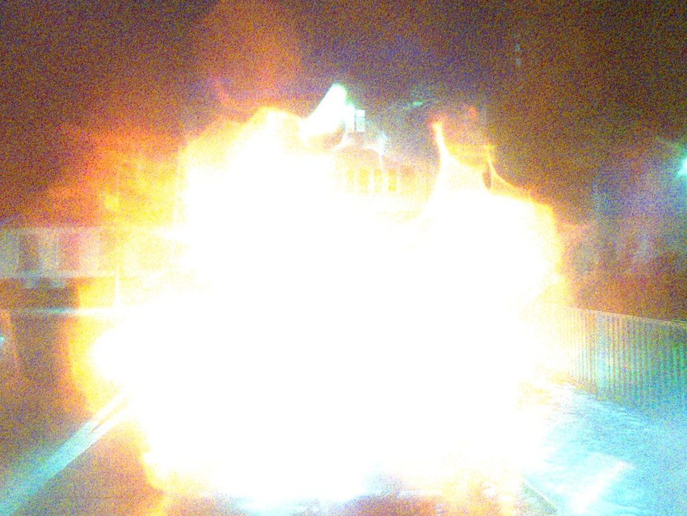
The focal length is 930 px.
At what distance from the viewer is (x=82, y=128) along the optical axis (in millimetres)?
69848

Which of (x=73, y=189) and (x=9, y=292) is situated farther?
(x=73, y=189)

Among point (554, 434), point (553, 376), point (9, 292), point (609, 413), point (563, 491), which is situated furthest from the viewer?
point (9, 292)

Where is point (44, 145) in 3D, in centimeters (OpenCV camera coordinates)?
(-2239, -804, 6884)

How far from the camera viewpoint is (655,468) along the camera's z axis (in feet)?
22.8

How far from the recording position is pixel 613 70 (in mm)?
15956

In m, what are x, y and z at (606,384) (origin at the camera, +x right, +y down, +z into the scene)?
(2.92, 1.34, 10.52)

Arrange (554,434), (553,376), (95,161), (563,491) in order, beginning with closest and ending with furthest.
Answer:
(563,491)
(554,434)
(553,376)
(95,161)

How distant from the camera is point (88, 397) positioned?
11464 mm

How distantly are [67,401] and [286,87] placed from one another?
4144 centimetres

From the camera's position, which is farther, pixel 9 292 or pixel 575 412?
pixel 9 292

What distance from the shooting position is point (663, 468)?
691cm

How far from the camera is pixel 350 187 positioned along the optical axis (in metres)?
49.6

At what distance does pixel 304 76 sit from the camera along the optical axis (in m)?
52.1

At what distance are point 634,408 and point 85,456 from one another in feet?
18.1

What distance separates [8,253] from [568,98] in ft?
141

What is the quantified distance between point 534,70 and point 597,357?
4.21 meters

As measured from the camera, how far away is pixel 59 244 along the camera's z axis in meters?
49.8

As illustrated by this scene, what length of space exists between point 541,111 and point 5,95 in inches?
2339

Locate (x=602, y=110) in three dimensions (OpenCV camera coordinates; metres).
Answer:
(3.49, -1.89, 12.81)

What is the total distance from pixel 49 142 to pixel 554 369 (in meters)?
61.8

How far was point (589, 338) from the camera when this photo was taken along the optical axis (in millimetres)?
11203

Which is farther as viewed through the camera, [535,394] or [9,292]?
[9,292]
